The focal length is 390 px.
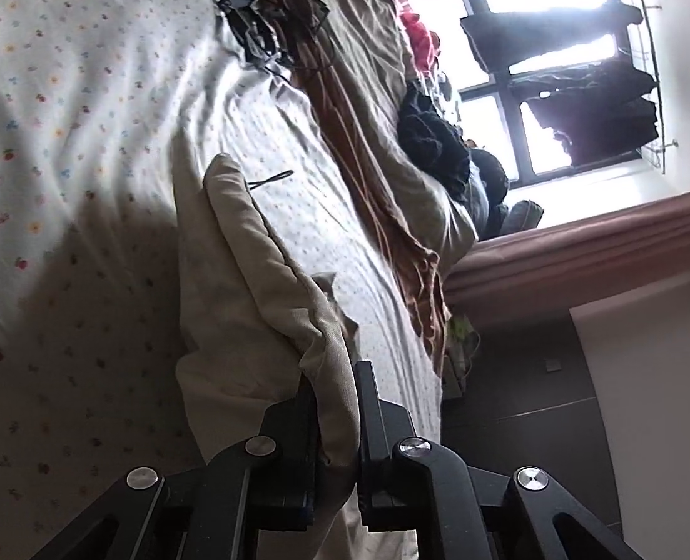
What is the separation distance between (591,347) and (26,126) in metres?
2.392

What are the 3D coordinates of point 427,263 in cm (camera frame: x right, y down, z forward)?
(26.2, -5.1, 119.4)

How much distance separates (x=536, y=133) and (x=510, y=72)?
50.4 centimetres

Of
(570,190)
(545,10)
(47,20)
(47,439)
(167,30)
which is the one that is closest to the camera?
(47,439)

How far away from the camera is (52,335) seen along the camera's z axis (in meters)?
0.179

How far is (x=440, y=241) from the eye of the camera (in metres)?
1.299

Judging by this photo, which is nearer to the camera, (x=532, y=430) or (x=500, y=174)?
(x=532, y=430)

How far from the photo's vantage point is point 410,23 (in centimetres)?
139.9

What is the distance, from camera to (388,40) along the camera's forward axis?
1193 mm

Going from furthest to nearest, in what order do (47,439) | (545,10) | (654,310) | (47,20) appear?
1. (654,310)
2. (545,10)
3. (47,20)
4. (47,439)

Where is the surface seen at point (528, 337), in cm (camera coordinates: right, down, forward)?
(109.9, 35.1, 209.6)

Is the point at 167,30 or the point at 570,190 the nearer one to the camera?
the point at 167,30

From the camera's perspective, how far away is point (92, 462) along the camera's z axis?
0.179 metres

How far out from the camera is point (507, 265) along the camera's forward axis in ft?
5.987

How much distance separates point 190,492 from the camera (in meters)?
0.064

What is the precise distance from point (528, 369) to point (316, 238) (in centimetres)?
181.5

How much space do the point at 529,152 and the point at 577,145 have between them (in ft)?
2.356

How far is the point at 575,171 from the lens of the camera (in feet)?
8.027

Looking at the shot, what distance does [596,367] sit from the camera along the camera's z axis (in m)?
1.755

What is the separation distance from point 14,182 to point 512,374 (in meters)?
2.218

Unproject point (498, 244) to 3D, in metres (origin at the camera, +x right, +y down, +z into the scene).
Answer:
(0.788, -0.180, 1.854)

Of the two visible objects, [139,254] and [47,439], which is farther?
[139,254]

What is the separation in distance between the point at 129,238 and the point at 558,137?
7.735ft
